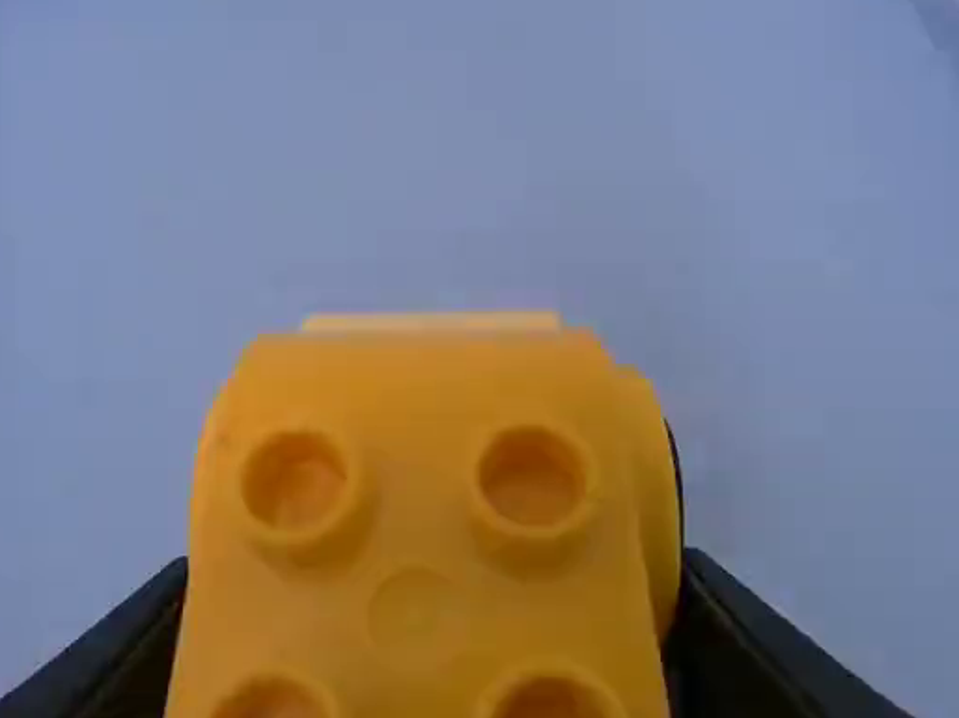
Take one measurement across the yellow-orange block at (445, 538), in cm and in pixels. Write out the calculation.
True span ≈ 5.1 cm
Opposite edges: (189, 538), (681, 538)
Apparent span = 681 − 189 = 492 px
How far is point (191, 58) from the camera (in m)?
0.19
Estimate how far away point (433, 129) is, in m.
0.18
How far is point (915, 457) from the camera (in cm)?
15.5
